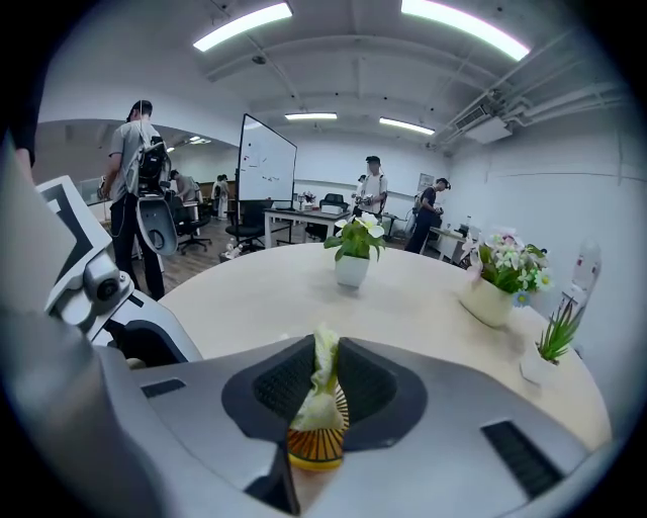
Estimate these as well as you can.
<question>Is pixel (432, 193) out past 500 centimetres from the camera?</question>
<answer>no</answer>
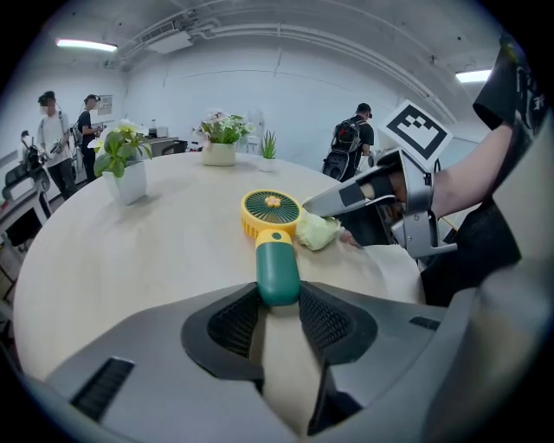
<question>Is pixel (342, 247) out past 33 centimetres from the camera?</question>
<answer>no</answer>
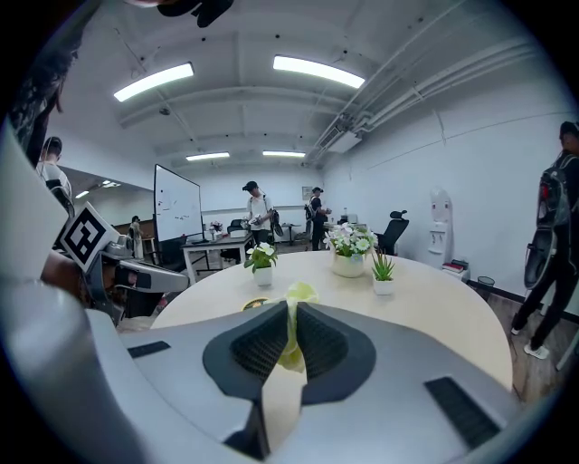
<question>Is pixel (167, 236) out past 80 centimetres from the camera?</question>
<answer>yes</answer>
